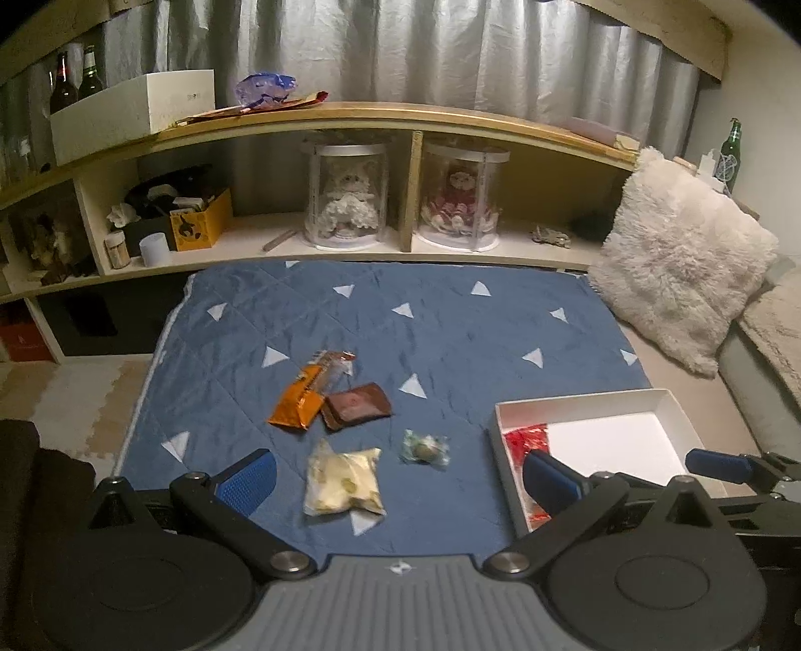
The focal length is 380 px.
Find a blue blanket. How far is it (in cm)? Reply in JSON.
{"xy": [451, 342], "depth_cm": 57.7}
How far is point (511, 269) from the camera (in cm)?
72.6
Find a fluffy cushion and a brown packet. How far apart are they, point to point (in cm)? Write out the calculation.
Fluffy cushion: at (682, 261), depth ≈ 53.0 cm
Brown packet: at (365, 403), depth ≈ 47.5 cm
Difference across the image ≈ 62.2 cm
Depth difference = 53.0 − 47.5 = 5.5 cm
Total distance = √(difference across the image² + depth difference²) = √(62.2² + 5.5²) = 62.4 cm
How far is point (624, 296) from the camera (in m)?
0.647
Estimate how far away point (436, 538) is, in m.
0.374
